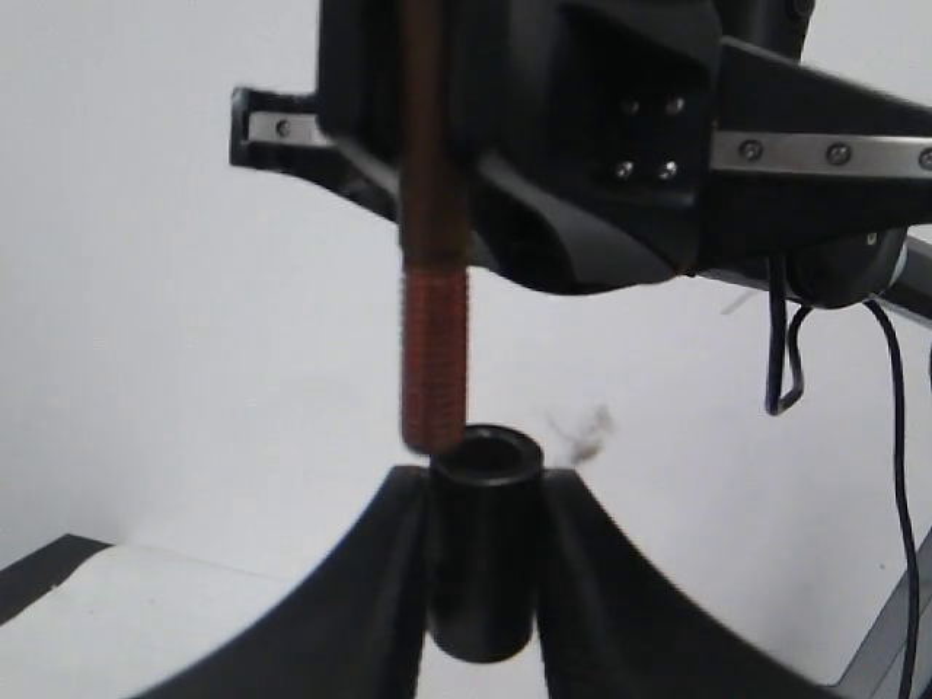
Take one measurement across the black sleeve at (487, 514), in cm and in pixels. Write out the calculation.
True span: about 3.6 cm
Edge pixels: (481, 663), (491, 426)
Span in pixels = sqrt((491 - 481)^2 + (663 - 426)^2) = 237 px
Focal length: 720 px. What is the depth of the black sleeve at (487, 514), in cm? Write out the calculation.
Depth = focal length * true span / span in pixels = 720 * 3.6 / 237 = 10.9 cm
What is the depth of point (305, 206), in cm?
68.9
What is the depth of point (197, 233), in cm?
72.4
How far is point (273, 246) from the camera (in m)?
0.71
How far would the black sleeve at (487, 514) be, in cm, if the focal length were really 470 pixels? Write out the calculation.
Depth = focal length * true span / span in pixels = 470 * 3.6 / 237 = 7.1 cm
